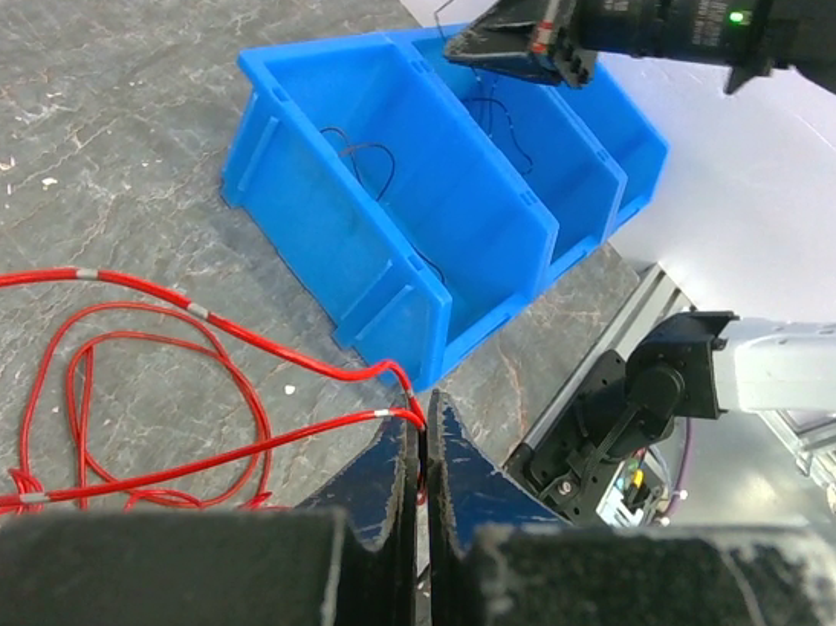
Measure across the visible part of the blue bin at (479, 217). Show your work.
Physical size ≈ 24.6 cm
Edges: (330, 39), (541, 291)
Size in pixels = √((541 − 330)² + (291 − 39)²) = 329 px
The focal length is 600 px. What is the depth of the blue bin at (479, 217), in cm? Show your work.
Depth = focal length × physical size / size in pixels = 600 × 24.6 / 329 = 44.9 cm
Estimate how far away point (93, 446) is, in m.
0.325
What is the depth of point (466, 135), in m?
0.461
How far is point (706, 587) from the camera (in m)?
0.031
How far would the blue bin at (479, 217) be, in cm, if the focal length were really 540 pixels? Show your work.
Depth = focal length × physical size / size in pixels = 540 × 24.6 / 329 = 40.4 cm
